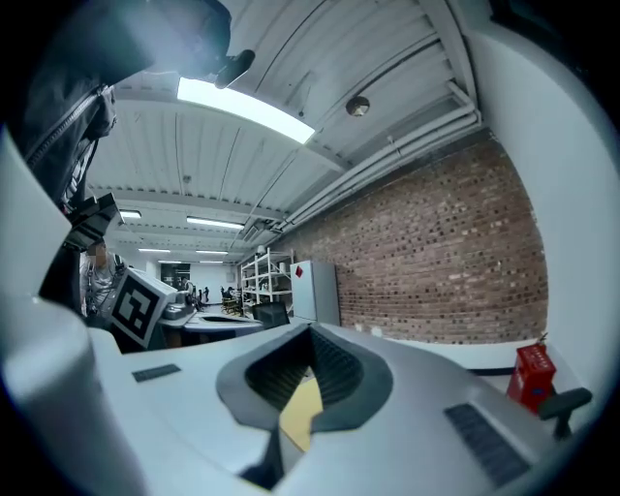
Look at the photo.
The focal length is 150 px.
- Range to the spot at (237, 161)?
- 5.5 feet.
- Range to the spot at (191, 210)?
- 8.5 feet.
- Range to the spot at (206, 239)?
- 13.5 feet.
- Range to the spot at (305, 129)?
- 3.5 feet.
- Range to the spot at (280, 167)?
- 6.3 feet.
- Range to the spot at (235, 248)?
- 15.8 feet.
